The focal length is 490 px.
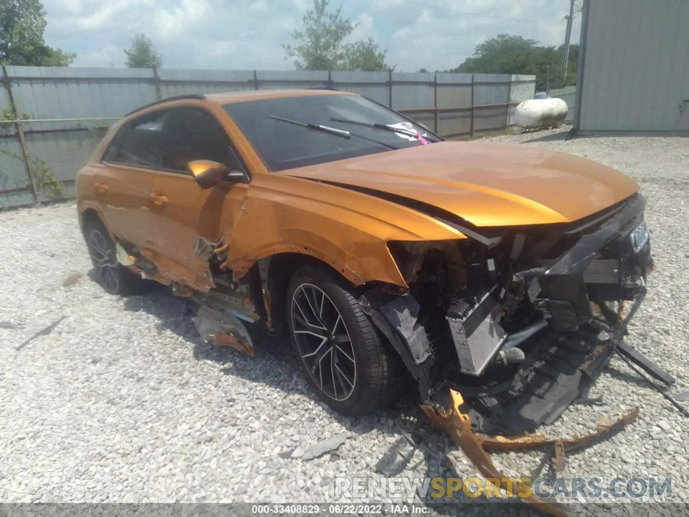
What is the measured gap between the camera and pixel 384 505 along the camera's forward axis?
2246 mm

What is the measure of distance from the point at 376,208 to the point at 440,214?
12.0 inches

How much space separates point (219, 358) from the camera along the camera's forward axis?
11.8 ft

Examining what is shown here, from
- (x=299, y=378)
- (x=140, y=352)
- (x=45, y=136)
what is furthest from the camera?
(x=45, y=136)

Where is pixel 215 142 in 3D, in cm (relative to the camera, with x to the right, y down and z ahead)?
(-88, -79, 337)

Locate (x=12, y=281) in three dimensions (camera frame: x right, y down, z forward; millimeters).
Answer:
(-3834, 267, 5695)

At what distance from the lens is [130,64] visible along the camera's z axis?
130 feet

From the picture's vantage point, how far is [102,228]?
15.9 feet

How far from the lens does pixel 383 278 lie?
227 cm

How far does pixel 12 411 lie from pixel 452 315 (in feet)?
9.50

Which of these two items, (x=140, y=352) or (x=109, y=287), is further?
(x=109, y=287)

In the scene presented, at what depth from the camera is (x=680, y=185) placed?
25.0 ft

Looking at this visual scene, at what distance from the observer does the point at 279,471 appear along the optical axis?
2486 mm

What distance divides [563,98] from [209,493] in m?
27.0

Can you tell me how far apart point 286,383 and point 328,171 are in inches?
54.3

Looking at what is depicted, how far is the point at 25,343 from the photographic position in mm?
4113

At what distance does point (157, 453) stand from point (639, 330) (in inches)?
127

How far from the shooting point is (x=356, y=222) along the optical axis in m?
2.36

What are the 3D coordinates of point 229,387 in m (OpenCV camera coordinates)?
(-0.75, 0.84, 3.23)

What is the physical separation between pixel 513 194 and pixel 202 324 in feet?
7.74

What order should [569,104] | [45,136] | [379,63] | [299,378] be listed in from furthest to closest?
[379,63], [569,104], [45,136], [299,378]

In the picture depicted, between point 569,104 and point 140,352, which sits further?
point 569,104

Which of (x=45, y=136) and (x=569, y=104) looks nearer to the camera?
(x=45, y=136)
